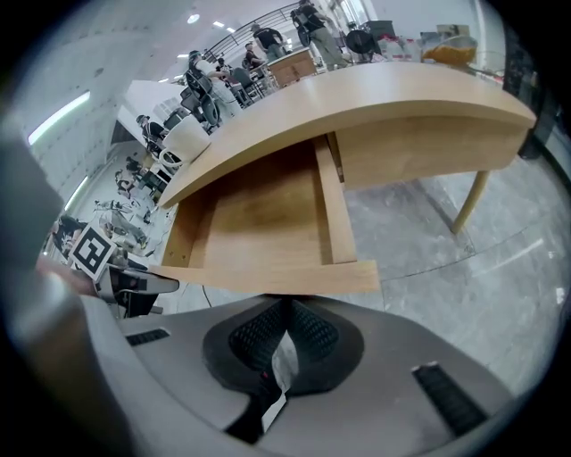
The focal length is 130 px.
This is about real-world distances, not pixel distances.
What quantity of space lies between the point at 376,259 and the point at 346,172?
377mm

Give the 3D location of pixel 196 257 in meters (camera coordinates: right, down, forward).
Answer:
(-0.202, 0.079, 0.266)

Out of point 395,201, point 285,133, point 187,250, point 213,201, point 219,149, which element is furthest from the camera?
point 395,201

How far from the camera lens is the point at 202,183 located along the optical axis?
0.550 ft

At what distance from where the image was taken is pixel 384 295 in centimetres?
33.6

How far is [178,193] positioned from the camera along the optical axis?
0.612 ft

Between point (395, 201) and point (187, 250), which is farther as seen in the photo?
point (395, 201)

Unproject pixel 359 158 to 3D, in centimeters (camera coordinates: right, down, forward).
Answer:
(9.1, -8.0, 14.3)

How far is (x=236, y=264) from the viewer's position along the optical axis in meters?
0.207

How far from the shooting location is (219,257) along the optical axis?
0.765 feet

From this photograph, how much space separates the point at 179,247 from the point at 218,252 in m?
0.115

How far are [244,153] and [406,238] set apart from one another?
1.806ft

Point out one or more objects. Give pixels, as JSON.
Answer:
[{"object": "curved tabletop", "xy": [357, 103]}]

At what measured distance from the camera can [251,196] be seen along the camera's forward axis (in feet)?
0.862

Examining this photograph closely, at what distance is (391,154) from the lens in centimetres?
12.5

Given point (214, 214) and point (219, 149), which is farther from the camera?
point (214, 214)

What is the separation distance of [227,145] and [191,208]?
0.694 ft

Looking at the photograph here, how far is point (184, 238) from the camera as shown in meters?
0.272
